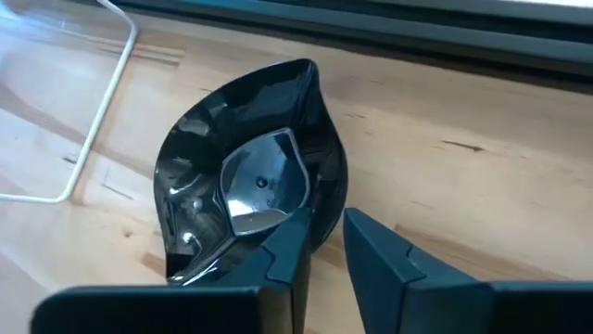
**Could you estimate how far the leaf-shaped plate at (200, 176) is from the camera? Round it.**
about 12 cm

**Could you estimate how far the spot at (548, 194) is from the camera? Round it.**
about 11 cm

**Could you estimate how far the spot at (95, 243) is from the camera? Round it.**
about 18 cm

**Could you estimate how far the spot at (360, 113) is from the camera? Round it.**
about 14 cm

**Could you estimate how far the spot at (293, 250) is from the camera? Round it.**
about 7 cm

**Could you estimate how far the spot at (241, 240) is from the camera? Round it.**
about 11 cm

